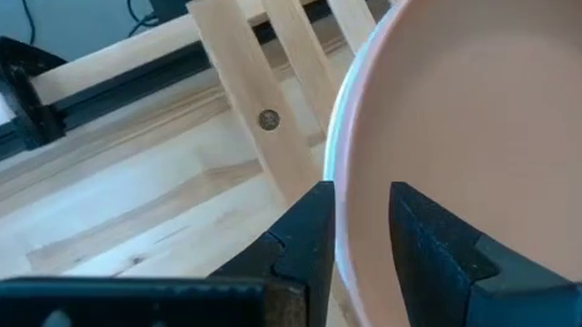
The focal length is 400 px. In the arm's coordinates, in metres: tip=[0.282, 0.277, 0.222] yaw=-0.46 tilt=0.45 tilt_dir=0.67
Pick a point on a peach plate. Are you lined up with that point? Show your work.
Peach plate: at (515, 127)
Where the gripper would land: (288, 169)
Error right in the picture ≈ 0.081 m
Error up in the picture ≈ 0.023 m
Picture right, in the arm's axes = (cos(yaw), sin(yaw)) = (cos(-0.46), sin(-0.46)) = (0.896, -0.444)
Picture up, in the arm's axes = (-sin(yaw), cos(yaw)) = (0.444, 0.896)
Move = error right × picture right + error up × picture up = 0.081 × (0.896, -0.444) + 0.023 × (0.444, 0.896) = (0.083, -0.015) m
New position = tip + move = (0.282, 0.277) + (0.083, -0.015) = (0.365, 0.262) m
Length of the move = √(0.083² + (-0.015)²) = 0.084 m
Lined up (within 0.02 m)? 0.084 ≥ 0.02, so no
